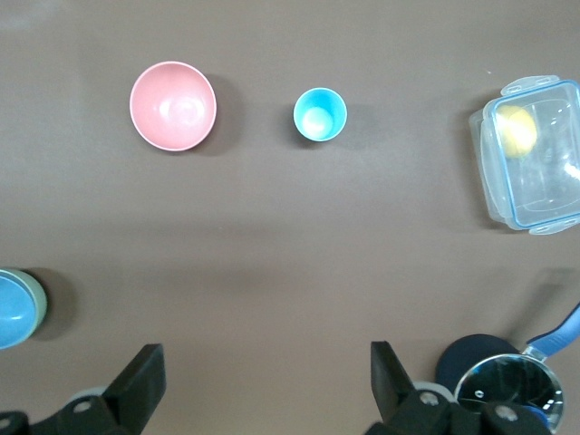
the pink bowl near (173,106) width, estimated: 13 centimeters
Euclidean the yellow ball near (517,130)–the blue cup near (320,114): 31 centimeters
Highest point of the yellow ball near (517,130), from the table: 6 centimeters
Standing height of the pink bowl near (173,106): 5 centimeters
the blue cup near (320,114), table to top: 5 centimeters
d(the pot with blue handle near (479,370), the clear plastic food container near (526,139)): 37 centimeters
